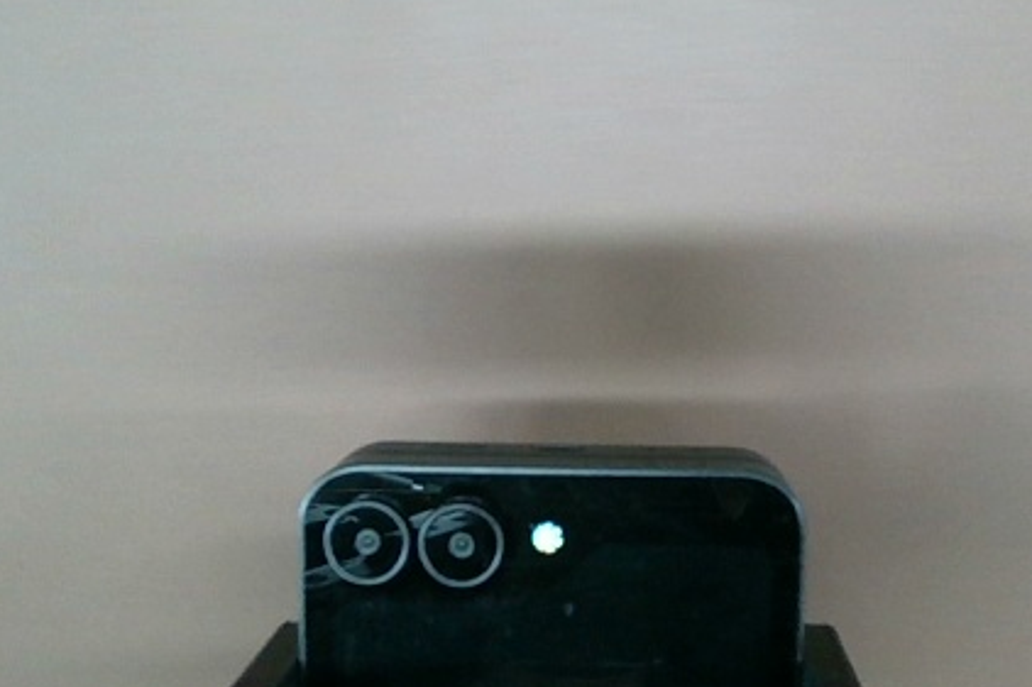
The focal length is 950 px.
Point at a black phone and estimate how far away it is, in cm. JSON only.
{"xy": [551, 634], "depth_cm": 13.0}
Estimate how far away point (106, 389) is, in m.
0.221
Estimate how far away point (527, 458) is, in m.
0.132
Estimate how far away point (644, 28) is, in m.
0.204
